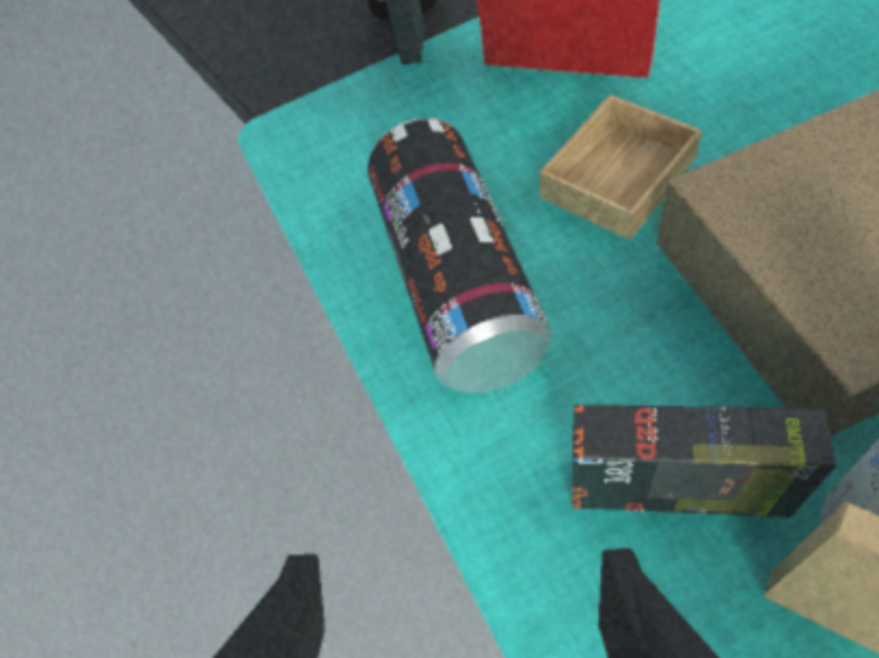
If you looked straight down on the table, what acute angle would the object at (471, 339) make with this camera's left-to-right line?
74 deg.
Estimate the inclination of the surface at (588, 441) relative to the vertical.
90 deg.
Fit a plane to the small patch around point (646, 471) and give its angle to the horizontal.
89 deg.
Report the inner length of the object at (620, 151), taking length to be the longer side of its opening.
6.2 centimetres.
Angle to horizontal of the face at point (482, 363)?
90 deg.
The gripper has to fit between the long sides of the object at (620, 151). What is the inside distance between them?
5.0 centimetres.
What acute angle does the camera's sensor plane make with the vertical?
56 deg.
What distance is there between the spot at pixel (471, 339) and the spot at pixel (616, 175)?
15.3 centimetres.
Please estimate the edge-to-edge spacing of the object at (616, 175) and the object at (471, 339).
3.2 centimetres.
